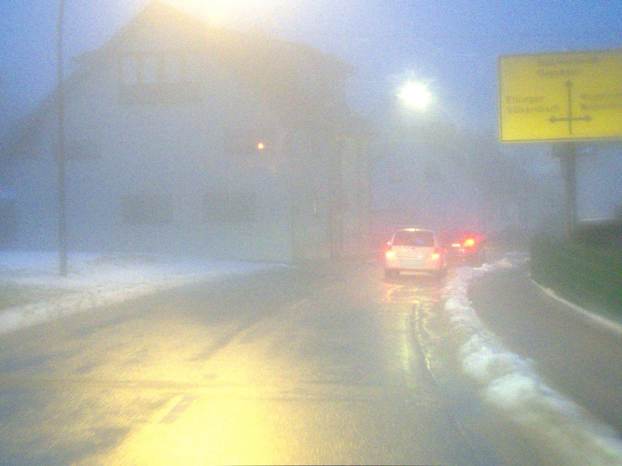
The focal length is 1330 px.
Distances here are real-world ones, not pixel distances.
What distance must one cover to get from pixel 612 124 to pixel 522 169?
1868 mm

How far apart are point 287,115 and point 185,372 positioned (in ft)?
126

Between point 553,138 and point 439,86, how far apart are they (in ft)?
7.81

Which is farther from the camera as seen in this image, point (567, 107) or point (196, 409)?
point (567, 107)

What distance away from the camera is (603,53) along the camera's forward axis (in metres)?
24.7

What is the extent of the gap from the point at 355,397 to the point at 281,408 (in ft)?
3.39

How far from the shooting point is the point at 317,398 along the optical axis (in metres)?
11.1

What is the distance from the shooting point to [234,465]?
8.24 metres

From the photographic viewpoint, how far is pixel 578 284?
82.0ft

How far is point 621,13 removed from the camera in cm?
2462

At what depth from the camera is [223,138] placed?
5142cm

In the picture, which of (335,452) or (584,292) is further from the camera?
(584,292)

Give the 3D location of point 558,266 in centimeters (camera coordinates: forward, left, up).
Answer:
(2509, -467, -63)

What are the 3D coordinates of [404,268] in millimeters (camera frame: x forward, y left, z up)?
(36265, -2534, -948)

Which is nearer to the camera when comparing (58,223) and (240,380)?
(240,380)

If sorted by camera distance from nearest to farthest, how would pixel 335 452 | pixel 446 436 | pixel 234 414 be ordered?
pixel 335 452, pixel 446 436, pixel 234 414

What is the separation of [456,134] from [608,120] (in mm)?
2846

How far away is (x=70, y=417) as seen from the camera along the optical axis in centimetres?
991

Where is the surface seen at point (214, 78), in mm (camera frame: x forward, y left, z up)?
(51327, 3737, 5911)

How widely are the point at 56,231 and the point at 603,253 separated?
105ft

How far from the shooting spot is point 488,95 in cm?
2528

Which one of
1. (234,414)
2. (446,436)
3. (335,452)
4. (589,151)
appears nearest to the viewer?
(335,452)

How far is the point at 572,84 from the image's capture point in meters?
24.9
